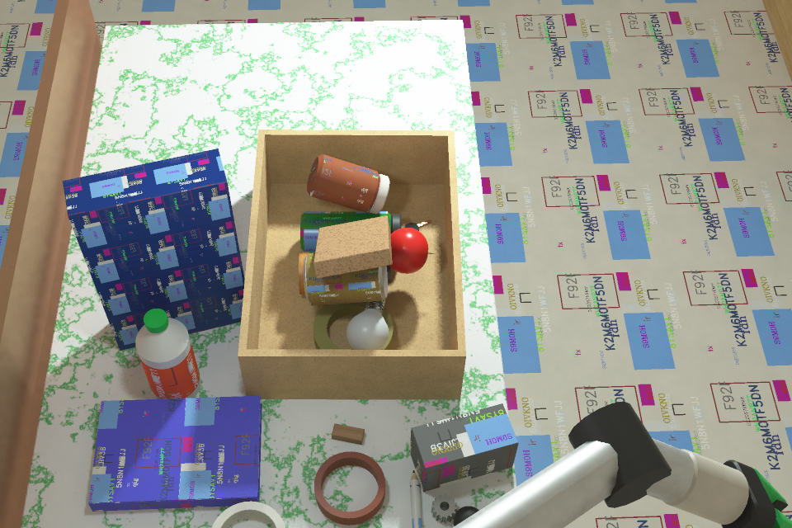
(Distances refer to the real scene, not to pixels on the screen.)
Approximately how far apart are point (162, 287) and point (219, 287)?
3.17 inches

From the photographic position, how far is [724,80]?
305.8 cm

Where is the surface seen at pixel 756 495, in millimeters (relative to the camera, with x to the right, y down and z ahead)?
(357, 229, 1044)

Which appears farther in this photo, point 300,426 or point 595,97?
point 595,97

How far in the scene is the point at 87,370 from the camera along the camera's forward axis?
1.51 m

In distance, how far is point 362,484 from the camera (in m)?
1.41

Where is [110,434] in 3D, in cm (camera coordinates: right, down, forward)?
(-38.5, 22.9, 142.2)

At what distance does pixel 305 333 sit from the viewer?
1.54 metres

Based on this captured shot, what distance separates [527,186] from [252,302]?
4.871ft

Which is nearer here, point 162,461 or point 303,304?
point 162,461

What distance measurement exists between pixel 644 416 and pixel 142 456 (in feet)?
4.50

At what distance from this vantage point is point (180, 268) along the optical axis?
1412 mm

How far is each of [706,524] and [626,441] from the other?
1428mm

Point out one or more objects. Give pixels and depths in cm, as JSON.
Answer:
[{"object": "gear", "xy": [446, 504], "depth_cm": 138.6}]

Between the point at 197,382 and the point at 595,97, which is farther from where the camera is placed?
the point at 595,97

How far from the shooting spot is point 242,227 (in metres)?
1.66

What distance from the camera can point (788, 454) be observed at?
7.801 feet

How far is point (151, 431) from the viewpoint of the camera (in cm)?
142.5
